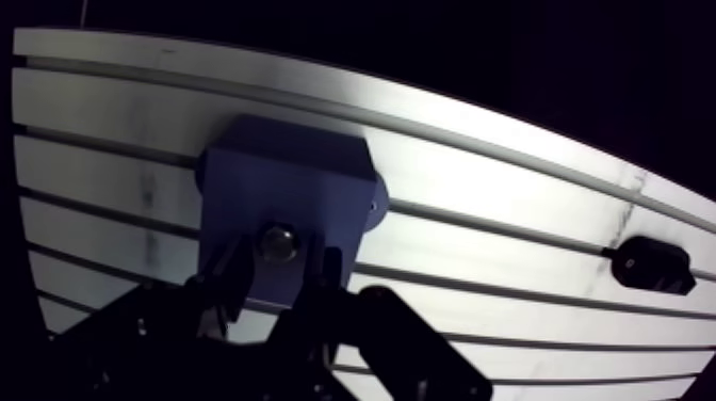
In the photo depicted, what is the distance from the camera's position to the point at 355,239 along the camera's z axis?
0.183 metres

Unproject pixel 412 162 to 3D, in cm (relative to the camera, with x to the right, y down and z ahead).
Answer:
(3.6, -2.9, 24.5)

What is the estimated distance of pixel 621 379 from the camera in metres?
0.367

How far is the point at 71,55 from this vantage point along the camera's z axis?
0.662 feet

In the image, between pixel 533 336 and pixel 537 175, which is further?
pixel 533 336

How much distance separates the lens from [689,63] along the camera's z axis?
220mm

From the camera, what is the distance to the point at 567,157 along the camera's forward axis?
0.808 ft

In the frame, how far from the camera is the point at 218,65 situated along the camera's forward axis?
0.214 meters

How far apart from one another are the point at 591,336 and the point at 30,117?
499 millimetres

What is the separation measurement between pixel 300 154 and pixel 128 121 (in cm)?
12.8

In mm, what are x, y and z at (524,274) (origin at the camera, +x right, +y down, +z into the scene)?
(128, 47, 285)

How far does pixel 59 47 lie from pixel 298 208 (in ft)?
0.652

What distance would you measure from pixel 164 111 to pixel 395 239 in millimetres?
168

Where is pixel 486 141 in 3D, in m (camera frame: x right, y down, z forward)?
(0.082, -0.043, 0.240)

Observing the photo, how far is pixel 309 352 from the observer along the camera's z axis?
0.312 feet

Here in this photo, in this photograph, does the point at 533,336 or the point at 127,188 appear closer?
the point at 127,188

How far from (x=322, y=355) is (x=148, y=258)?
0.213m

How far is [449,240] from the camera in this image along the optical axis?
269 millimetres

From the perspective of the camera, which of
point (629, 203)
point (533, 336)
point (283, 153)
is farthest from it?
point (533, 336)

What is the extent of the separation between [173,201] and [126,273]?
3.29 inches

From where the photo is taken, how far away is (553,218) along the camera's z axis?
0.872ft

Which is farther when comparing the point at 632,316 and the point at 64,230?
the point at 632,316

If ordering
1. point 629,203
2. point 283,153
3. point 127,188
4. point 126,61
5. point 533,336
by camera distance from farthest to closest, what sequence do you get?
point 533,336, point 629,203, point 127,188, point 126,61, point 283,153
